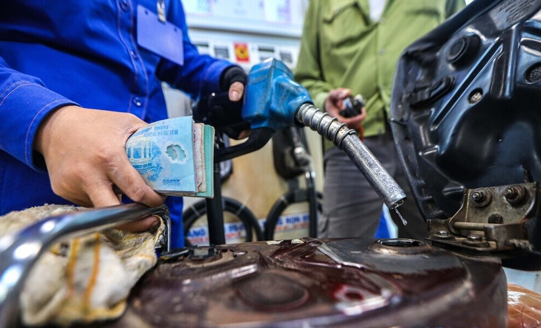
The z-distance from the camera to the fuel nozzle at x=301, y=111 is forty-three centimetres.
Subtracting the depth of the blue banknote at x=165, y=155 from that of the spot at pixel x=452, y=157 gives eight centimetres.
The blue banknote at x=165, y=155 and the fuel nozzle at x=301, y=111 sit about eighteen centimetres from each other.
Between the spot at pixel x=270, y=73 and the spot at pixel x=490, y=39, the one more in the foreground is the spot at pixel x=490, y=39.
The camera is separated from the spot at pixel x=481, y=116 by thirty-eight centimetres.
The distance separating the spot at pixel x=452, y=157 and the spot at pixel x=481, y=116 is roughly five centimetres.
